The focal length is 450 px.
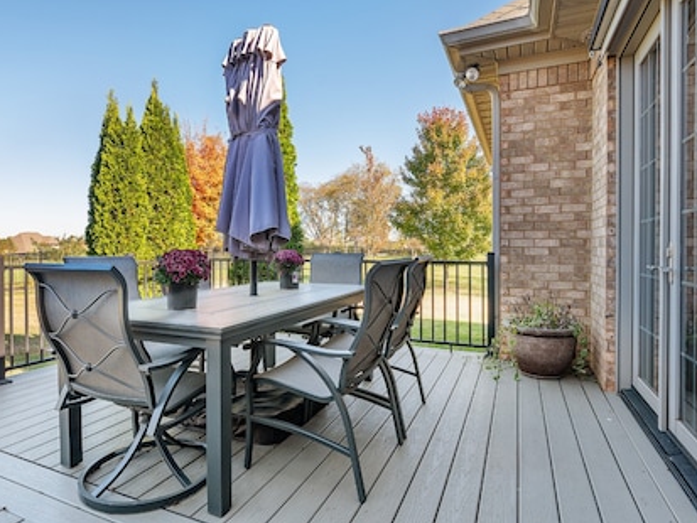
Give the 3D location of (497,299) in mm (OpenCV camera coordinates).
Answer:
(1424, 370, 4497)

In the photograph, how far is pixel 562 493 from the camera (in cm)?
200

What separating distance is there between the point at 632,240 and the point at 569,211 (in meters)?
0.89

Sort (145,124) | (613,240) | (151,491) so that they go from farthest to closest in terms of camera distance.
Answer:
(145,124) → (613,240) → (151,491)

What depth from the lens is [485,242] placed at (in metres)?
14.6

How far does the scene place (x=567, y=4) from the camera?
11.1 ft

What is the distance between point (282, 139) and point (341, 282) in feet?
17.3

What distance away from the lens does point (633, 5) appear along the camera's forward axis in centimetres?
264

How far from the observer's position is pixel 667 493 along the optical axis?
78.7 inches

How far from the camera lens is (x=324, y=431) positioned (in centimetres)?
265

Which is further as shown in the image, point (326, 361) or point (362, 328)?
point (326, 361)

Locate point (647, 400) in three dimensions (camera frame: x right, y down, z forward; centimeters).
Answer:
(187, 88, 300)

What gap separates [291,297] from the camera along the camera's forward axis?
113 inches

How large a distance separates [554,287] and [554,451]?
2.02 metres

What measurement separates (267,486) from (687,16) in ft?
9.86

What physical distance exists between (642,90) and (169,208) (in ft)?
24.9

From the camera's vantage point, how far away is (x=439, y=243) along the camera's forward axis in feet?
47.7

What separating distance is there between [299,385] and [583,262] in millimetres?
3071

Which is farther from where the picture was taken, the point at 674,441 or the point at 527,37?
the point at 527,37

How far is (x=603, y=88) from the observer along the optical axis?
351 cm

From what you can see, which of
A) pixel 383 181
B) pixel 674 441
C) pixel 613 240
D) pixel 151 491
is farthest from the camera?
pixel 383 181

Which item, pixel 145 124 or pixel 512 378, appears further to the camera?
pixel 145 124

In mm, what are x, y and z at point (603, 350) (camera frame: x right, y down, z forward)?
(1865, 655, 3479)
